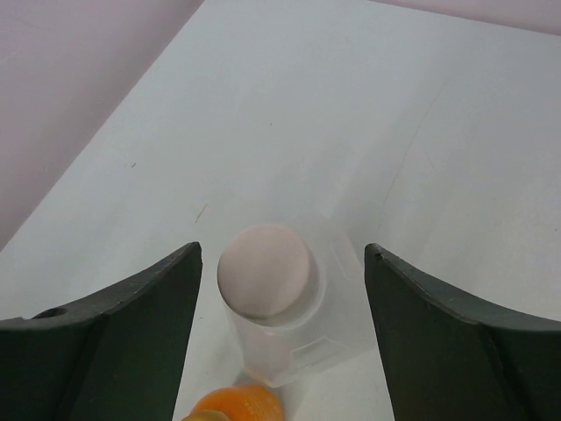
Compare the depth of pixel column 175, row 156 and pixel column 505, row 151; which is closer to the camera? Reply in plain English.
Of pixel column 175, row 156 and pixel column 505, row 151, nearest the camera position is pixel column 505, row 151.
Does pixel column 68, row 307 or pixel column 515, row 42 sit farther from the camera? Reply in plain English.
Comparing pixel column 515, row 42 and pixel column 68, row 307, the more distant object is pixel column 515, row 42.
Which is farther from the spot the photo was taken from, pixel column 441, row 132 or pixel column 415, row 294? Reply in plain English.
Ranking pixel column 441, row 132 and pixel column 415, row 294 by depth, the farther comes out as pixel column 441, row 132.
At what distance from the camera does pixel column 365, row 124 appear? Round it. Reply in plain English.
From the lens, pixel column 365, row 124 is about 42 cm away.
